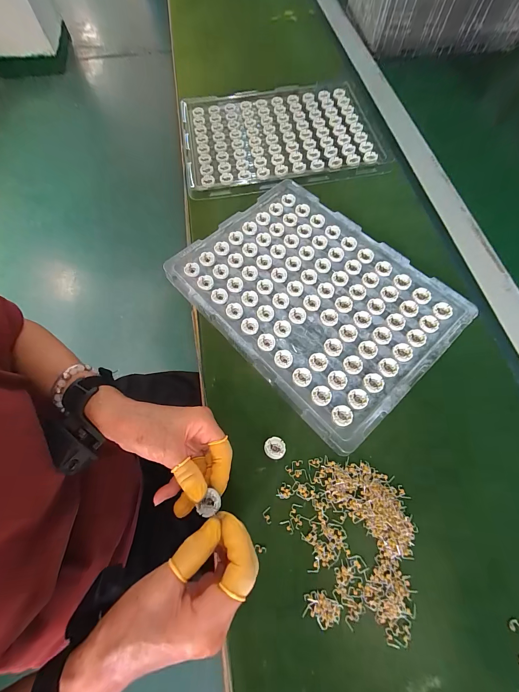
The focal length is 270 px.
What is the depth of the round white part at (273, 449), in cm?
30.5
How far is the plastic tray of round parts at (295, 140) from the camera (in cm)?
50.5
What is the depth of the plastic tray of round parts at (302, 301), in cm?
37.3
